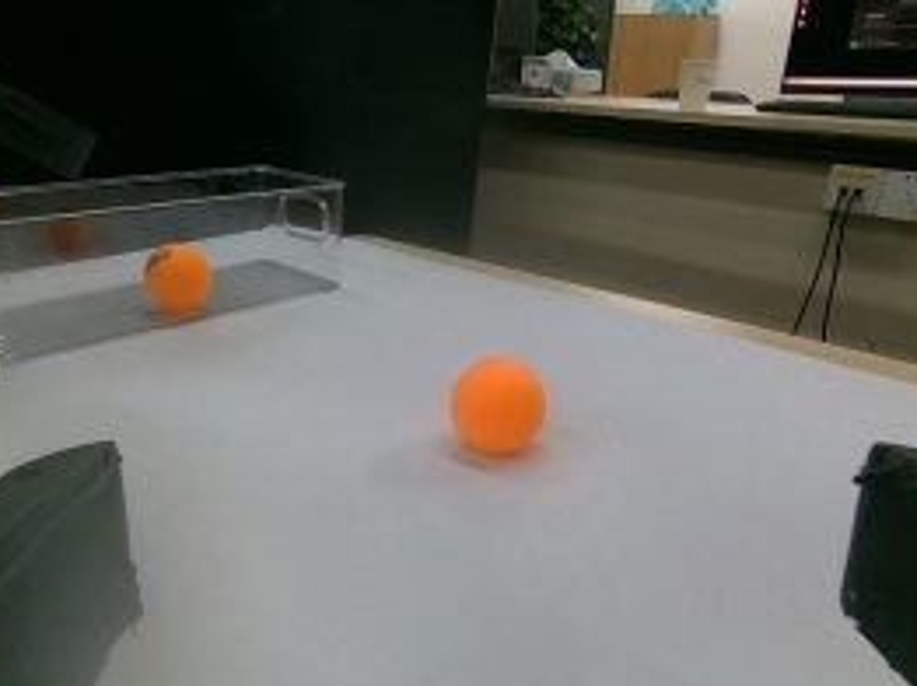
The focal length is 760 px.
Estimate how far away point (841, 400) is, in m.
0.377
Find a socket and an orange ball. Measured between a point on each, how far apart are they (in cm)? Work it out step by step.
Socket: at (862, 180), depth ≈ 133.3 cm
Orange ball: at (495, 393), depth ≈ 30.4 cm
Offset in the image plane ≈ 86.2 cm
Depth offset = 133.3 - 30.4 = 102.9 cm
Distance = √(offset in the image plane² + depth offset²) = √(86.2² + 102.9²) = 134.2 cm
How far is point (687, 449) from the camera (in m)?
0.329
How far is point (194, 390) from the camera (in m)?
0.376
